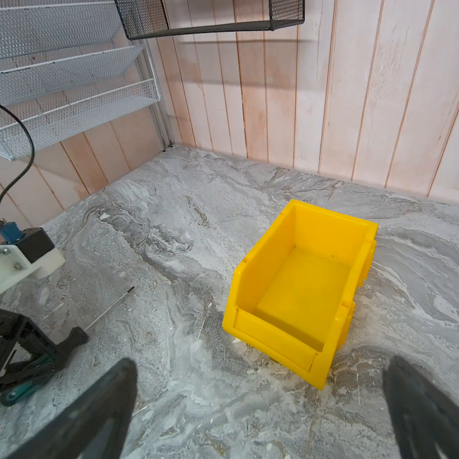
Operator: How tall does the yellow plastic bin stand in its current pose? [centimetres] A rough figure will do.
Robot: 8 cm
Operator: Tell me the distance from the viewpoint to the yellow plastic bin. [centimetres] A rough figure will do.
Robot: 34 cm
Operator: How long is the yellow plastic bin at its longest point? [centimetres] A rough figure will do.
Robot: 18 cm
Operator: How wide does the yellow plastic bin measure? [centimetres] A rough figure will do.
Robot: 12 cm
